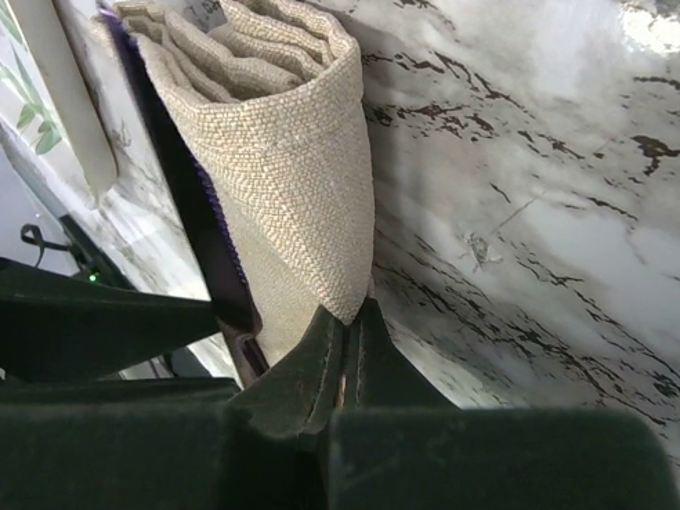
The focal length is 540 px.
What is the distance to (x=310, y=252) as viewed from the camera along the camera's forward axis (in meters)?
0.11

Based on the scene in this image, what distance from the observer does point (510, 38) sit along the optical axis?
0.08 meters

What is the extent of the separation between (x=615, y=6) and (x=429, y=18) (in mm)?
32

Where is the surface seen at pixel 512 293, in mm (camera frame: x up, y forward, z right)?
(-8, 108, 35)

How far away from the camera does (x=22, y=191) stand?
0.74 meters

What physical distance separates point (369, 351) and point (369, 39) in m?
0.06

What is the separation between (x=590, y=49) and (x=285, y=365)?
7.1 centimetres

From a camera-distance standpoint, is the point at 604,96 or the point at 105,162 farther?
the point at 105,162

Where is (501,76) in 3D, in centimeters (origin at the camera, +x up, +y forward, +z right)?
(2.8, 8.4, 2.6)

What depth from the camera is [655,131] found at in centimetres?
6.9

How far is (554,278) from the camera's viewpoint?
97mm

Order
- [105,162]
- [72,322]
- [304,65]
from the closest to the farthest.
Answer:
[304,65] < [72,322] < [105,162]

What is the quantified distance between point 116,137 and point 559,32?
0.810 ft

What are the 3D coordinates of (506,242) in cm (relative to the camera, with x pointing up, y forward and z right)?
(0.2, 10.2, 3.2)

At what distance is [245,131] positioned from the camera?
9.2 centimetres

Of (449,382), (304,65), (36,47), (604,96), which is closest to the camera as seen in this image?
(604,96)

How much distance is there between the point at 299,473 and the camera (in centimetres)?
5.0

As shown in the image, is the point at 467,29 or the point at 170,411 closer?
the point at 170,411

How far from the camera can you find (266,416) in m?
0.07

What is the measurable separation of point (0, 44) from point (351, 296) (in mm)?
333

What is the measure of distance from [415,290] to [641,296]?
60 millimetres

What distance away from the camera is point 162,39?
12.0cm

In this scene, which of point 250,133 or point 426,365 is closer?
point 250,133
